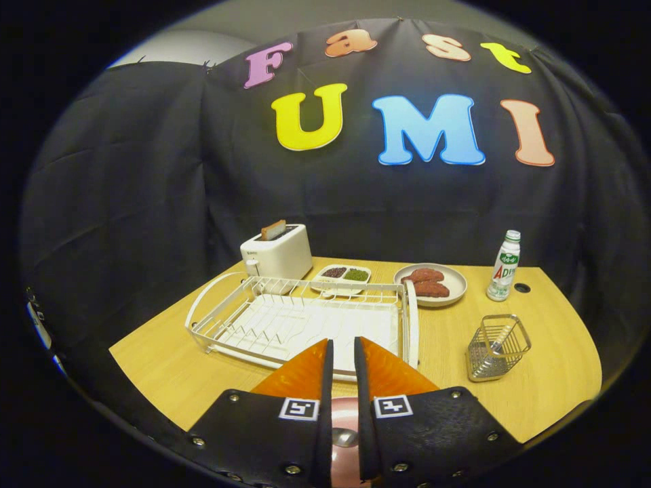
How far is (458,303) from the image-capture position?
45.1 cm

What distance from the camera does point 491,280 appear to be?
43.1cm

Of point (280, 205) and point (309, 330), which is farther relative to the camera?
point (280, 205)

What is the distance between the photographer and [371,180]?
0.692 meters

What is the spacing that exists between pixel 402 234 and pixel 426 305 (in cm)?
32.7

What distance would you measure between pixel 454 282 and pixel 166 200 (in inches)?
44.49

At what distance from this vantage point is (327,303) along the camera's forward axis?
0.508 m

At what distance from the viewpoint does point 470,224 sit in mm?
607

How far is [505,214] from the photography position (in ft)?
1.781

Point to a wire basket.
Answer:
(498,347)

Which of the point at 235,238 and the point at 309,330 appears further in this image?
the point at 235,238

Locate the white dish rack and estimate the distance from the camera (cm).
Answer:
(304, 318), 46.2 cm

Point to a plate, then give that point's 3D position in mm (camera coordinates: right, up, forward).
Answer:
[456, 287], at (345, -129, 504)

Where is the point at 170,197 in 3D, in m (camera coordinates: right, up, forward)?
(-0.685, 0.239, 0.783)

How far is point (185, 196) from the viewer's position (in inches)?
33.52

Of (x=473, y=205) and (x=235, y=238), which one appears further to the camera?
(x=235, y=238)

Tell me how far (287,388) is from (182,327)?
0.546 metres

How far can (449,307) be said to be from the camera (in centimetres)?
44.2

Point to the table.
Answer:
(542, 379)

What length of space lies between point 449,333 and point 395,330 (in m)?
0.112

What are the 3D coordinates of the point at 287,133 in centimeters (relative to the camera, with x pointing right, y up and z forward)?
(-14.9, 47.2, 73.0)
